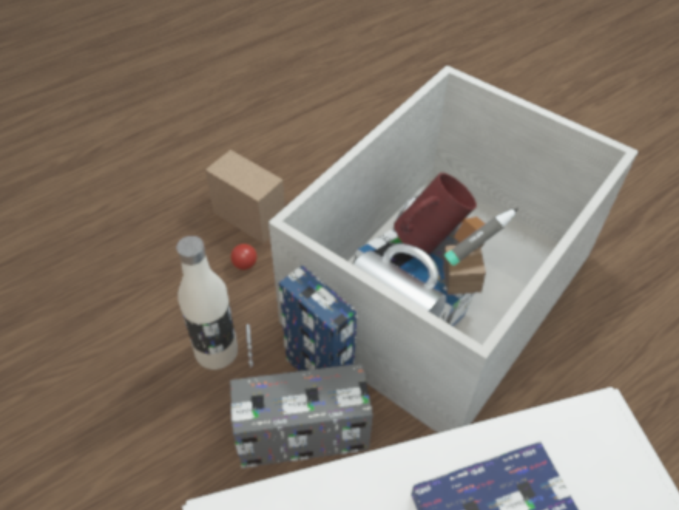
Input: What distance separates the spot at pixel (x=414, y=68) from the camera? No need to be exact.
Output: about 1366 mm
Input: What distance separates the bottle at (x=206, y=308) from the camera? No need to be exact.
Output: about 822 mm
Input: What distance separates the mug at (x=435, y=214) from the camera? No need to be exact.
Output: about 899 mm
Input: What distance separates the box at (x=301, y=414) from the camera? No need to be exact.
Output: about 781 mm
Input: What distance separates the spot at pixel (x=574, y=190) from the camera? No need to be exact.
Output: about 990 mm
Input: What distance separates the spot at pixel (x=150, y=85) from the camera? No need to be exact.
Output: about 1323 mm
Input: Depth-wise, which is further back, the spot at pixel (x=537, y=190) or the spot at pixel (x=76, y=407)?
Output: the spot at pixel (x=537, y=190)
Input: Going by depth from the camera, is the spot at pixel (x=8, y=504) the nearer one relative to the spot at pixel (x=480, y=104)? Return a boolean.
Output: true
